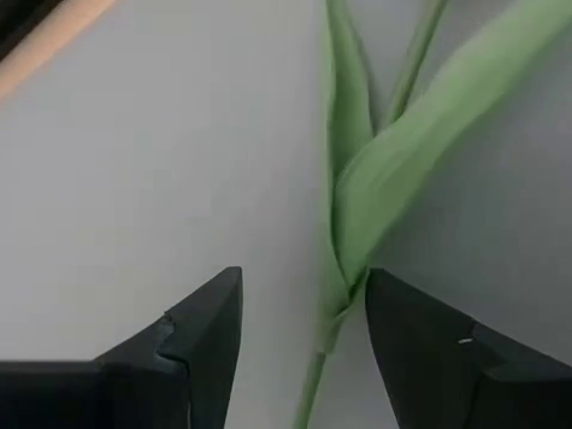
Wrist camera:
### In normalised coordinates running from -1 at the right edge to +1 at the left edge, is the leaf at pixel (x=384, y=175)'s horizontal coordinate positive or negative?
Negative.

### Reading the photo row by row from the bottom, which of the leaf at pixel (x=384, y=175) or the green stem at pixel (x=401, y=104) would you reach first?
The leaf.

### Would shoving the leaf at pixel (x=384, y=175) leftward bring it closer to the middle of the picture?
Yes.

